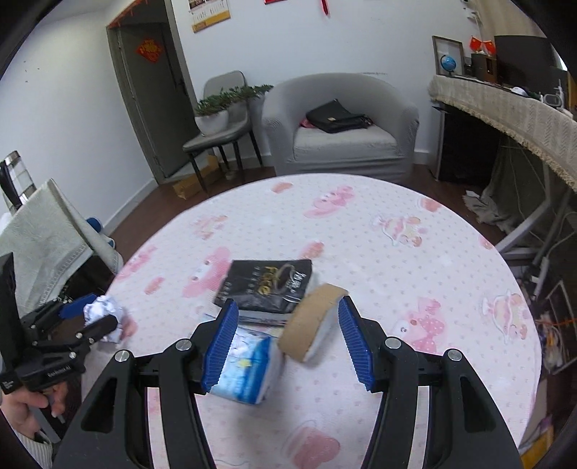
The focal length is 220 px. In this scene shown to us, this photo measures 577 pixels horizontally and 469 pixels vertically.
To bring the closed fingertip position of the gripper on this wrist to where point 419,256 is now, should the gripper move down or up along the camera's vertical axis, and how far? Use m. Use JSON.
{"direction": "up", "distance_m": 0.024}

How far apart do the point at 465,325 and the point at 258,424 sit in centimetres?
17.0

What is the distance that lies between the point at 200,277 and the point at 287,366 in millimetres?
132

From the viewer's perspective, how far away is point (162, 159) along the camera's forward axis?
2.044 metres

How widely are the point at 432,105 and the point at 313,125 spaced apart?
864mm

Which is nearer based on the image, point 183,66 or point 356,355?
point 356,355

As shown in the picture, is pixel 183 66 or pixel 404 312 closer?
pixel 404 312

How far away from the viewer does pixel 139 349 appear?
0.534 ft

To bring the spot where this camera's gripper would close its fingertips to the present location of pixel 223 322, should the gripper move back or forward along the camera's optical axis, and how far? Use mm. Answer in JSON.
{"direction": "back", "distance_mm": 40}

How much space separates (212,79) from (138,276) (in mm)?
1632

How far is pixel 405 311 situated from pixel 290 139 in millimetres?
906

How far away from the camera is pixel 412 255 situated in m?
0.190

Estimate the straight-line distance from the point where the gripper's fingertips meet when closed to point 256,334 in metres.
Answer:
0.041

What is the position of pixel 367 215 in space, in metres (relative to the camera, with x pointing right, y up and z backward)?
(0.092, 0.032, -0.244)

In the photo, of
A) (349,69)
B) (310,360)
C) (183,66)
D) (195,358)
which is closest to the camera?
(195,358)

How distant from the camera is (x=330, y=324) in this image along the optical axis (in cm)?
15.8

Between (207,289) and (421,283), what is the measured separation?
0.657 ft

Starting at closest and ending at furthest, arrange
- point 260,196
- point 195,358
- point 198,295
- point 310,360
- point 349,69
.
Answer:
point 195,358
point 310,360
point 198,295
point 260,196
point 349,69

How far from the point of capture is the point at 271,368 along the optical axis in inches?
5.22

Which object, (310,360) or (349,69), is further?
(349,69)

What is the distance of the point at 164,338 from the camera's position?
171 millimetres

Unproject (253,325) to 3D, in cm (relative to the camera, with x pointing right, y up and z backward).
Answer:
(-2.8, -6.7, -17.1)

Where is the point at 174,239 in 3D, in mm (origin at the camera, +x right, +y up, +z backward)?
(-160, 5, -284)

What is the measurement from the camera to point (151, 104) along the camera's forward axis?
1.701 metres

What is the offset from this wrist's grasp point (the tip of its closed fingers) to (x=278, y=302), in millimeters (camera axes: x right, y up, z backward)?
(-7, -6, -28)

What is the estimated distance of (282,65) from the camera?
112.8 centimetres

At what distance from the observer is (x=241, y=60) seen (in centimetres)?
113.3
